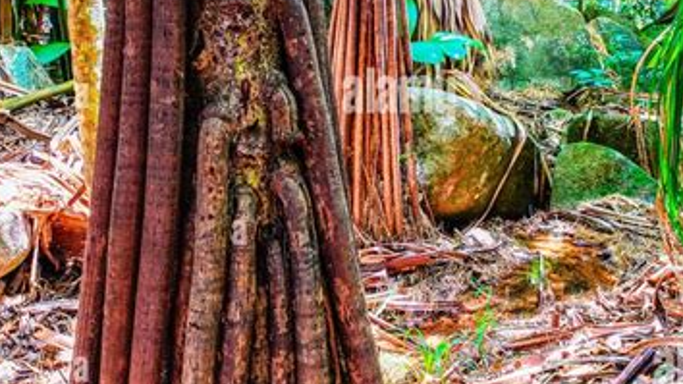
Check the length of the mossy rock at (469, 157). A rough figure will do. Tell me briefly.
About 0.7 metres, I think.
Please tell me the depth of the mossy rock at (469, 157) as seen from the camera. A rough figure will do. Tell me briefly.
Somewhere near 3.8 metres.
